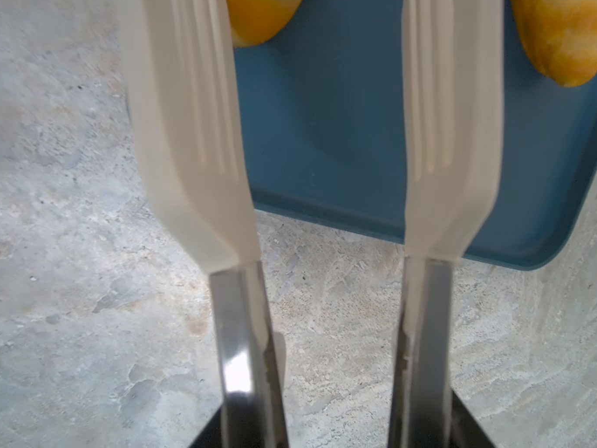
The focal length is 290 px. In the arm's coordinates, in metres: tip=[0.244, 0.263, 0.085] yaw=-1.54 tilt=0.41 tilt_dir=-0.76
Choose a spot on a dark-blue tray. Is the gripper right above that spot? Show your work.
Dark-blue tray: pixel (320, 81)
Where the gripper would land: (294, 279)
Gap right in the picture ≈ 0.014 m
Gap up in the picture ≈ 0.096 m
Picture right, in the arm's axes = (cos(yaw), sin(yaw)) = (cos(-1.54), sin(-1.54)) = (0.031, -1.000)
Picture up, in the arm's axes = (-sin(yaw), cos(yaw)) = (1.000, 0.031)
Move = gap right * picture right + gap up * picture up = 0.014 * (0.031, -1.000) + 0.096 * (1.000, 0.031) = (0.096, -0.011) m
New position = tip + move = (0.244, 0.263) + (0.096, -0.011) = (0.340, 0.252) m
Distance to move = sqrt(0.096^2 + (-0.011)^2) = 0.097 m
Lined up (within 0.02 m)? 0.097 >= 0.02, so no
